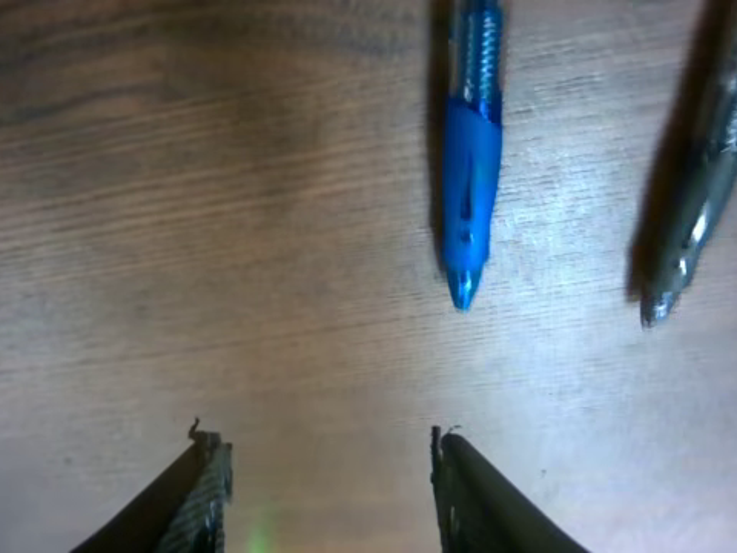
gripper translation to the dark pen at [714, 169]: 8.0 centimetres right, 4.8 centimetres up, 3.2 centimetres forward
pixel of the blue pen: [475, 146]
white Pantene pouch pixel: Not in frame
